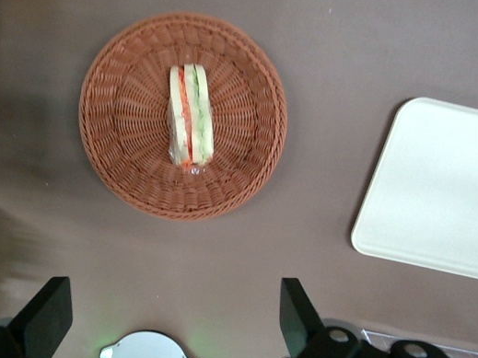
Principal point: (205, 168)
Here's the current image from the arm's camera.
Give the sandwich's coordinates in the camera frame, in cm, with axes x right, y down, z forward.
=> (-1.8, -5.8, 45.6)
